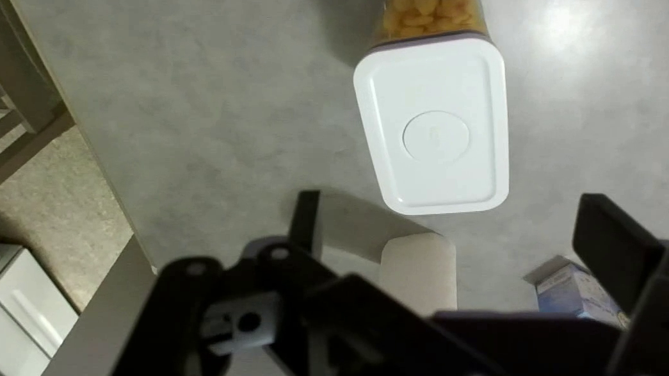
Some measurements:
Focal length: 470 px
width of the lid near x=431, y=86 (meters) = 0.107
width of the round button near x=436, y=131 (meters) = 0.050
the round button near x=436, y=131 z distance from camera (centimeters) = 36.1
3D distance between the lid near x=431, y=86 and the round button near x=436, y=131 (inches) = 1.6
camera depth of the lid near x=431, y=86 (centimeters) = 33.7
